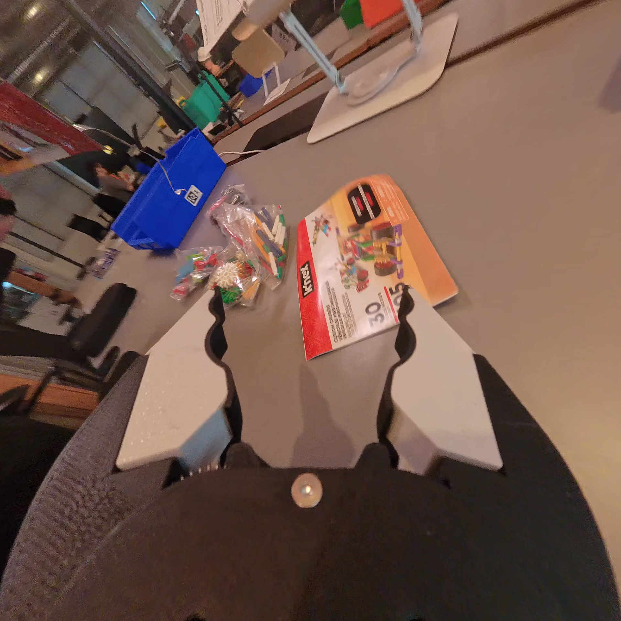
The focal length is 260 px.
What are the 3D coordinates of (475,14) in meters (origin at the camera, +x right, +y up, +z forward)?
(0.221, 0.397, 0.349)

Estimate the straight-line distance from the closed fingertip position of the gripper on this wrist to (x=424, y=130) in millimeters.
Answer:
283

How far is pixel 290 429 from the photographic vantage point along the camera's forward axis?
0.761ft

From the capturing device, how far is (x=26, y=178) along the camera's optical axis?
16.336ft

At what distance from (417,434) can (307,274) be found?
24.6cm

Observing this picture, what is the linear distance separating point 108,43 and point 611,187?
132.3 centimetres

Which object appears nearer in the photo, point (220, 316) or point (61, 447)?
point (220, 316)

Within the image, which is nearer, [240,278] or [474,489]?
[474,489]

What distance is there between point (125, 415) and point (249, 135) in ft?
2.726

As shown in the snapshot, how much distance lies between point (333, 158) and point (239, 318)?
0.913 feet

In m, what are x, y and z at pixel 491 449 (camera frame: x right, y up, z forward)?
(0.042, -0.032, 0.061)

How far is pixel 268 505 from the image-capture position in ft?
0.155

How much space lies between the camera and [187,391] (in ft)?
0.240

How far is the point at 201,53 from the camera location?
55.9 centimetres

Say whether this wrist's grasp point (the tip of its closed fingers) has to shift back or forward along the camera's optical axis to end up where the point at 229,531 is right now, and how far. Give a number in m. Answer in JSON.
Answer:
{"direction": "back", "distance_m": 0.108}

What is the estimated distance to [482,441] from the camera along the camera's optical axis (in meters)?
0.062

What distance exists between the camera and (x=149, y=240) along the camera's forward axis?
2.005ft

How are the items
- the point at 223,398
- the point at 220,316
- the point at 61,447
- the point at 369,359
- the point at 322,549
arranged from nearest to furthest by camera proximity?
1. the point at 322,549
2. the point at 223,398
3. the point at 220,316
4. the point at 369,359
5. the point at 61,447

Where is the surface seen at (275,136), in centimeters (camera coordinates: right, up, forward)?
(-7.9, 38.9, 58.4)

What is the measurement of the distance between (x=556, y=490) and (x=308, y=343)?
0.698 ft

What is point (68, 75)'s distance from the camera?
15.734 ft

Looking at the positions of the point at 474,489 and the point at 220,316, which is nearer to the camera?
the point at 474,489

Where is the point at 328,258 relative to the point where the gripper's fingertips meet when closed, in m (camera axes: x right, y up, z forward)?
(0.019, 0.043, 0.136)

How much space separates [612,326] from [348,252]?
0.196 metres

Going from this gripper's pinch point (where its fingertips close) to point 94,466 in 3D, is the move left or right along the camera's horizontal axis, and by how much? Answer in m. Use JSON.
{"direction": "left", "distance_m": 0.047}

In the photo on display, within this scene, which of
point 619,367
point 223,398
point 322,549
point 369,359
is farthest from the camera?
point 369,359

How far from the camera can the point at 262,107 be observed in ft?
6.500
